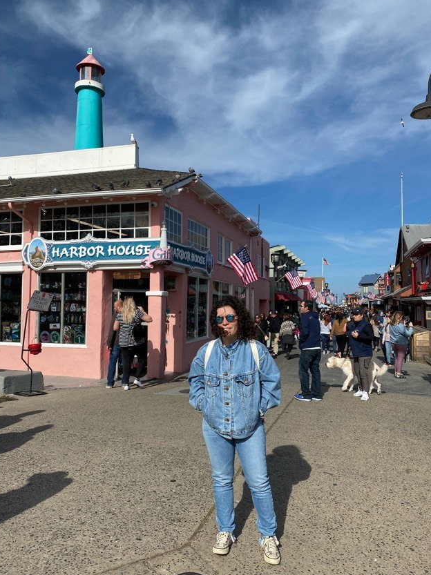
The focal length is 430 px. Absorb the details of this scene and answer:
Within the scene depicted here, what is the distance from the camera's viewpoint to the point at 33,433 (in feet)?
18.0

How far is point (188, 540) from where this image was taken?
2948 mm

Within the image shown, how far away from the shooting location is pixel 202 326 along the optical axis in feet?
44.2

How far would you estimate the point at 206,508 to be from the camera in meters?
3.41

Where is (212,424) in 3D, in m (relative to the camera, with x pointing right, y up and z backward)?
(-0.02, -0.90, -2.80)

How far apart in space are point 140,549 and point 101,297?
8167 mm

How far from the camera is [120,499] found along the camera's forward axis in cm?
355

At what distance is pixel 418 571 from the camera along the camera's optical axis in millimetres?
2614

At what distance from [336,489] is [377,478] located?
21.0 inches

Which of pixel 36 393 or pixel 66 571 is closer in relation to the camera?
pixel 66 571

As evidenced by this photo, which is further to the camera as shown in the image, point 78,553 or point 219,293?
point 219,293

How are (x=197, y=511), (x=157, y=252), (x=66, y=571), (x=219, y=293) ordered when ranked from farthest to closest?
(x=219, y=293) > (x=157, y=252) > (x=197, y=511) > (x=66, y=571)

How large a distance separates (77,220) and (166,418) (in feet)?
21.8

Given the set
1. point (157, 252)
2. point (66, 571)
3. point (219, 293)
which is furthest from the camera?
point (219, 293)

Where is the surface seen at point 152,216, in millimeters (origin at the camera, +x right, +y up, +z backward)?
(-1558, 1754, -10507)

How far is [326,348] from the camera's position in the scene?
647 inches

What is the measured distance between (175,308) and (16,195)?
5026mm

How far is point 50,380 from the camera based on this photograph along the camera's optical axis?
10155 millimetres

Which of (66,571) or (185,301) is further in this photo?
(185,301)

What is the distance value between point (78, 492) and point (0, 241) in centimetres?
989

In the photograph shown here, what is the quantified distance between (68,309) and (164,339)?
104 inches

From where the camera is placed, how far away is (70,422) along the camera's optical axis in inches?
236

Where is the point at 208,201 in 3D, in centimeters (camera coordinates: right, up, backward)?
(-22, 284, -1402)
